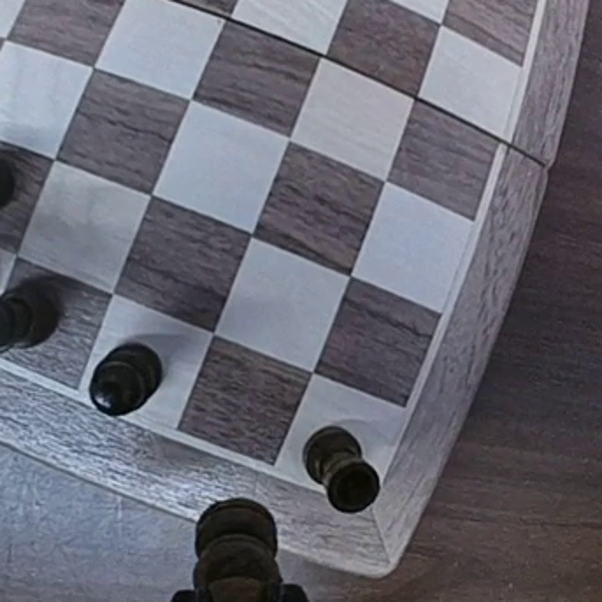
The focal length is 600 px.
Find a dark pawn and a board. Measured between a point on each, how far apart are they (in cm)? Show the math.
Dark pawn: pixel (130, 372), depth ≈ 13.2 cm
Board: pixel (271, 107), depth ≈ 16.6 cm
Offset in the image plane ≈ 7.9 cm
Depth offset = 16.6 - 13.2 = 3.4 cm
Distance = √(offset in the image plane² + depth offset²) = √(7.9² + 3.4²) = 8.6 cm
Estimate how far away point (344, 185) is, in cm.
16.7
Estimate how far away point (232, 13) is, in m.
0.165
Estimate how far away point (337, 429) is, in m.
0.169
